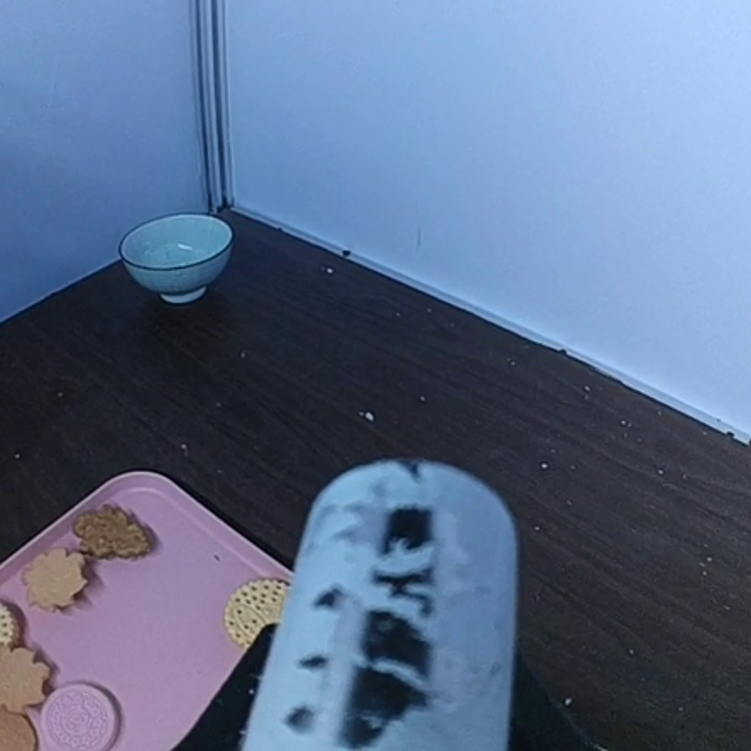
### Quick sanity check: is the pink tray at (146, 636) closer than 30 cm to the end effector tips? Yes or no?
Yes

